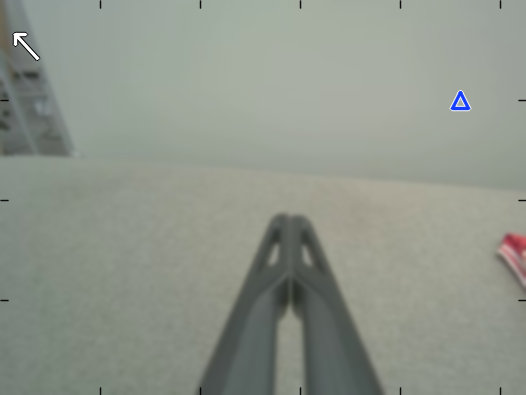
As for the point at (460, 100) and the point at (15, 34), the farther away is the point at (15, 34).
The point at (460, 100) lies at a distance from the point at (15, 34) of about 3401 millimetres.
